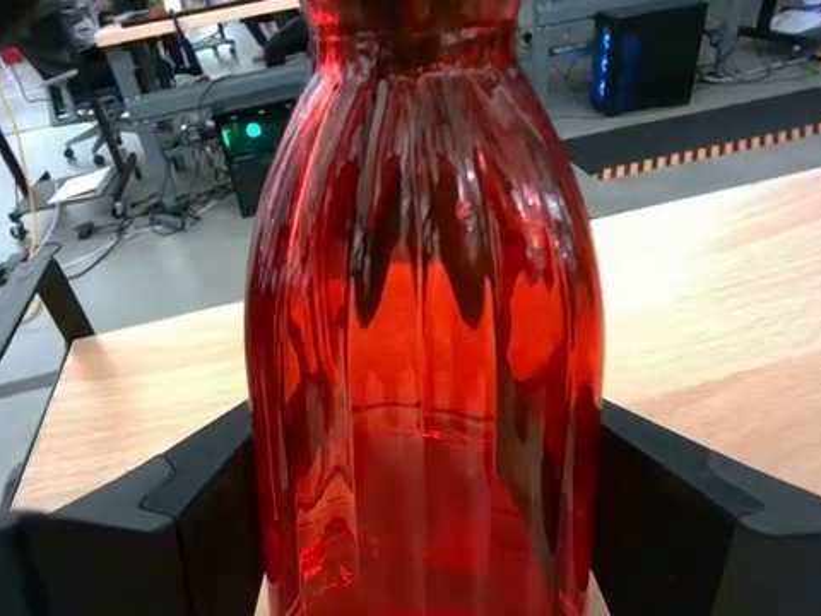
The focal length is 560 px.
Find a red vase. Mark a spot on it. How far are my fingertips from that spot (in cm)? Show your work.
Where the fingertips would meet: pixel (422, 410), depth ≈ 11.0 cm
Red vase: pixel (426, 317), depth ≈ 7.4 cm
Ahead = object depth - fingertip depth = 7.4 - 11.0 = -3.6 cm
Right of the fingertips ≈ -0.3 cm
Down from the fingertips ≈ -1.8 cm
Total distance = sqrt(ahead^2 + right^2 + down^2) = sqrt((-3.6)^2 + (-0.3)^2 + (-1.8)^2) = 4.0 cm
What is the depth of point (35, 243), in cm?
265.4
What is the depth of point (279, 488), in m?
0.08
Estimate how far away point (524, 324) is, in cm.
7.4
